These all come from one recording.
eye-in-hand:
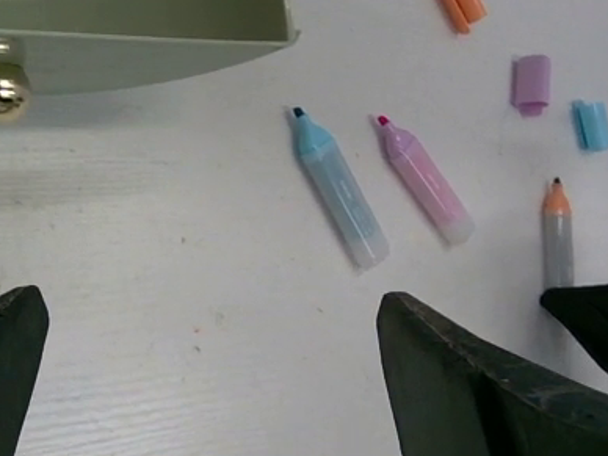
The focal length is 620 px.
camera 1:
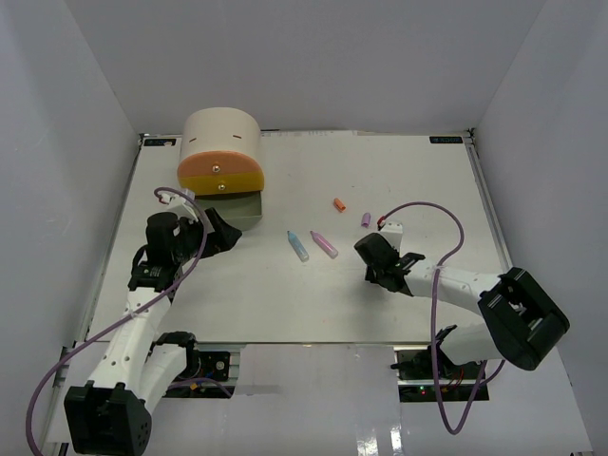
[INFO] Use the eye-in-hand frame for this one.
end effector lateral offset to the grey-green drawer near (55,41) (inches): left: 2
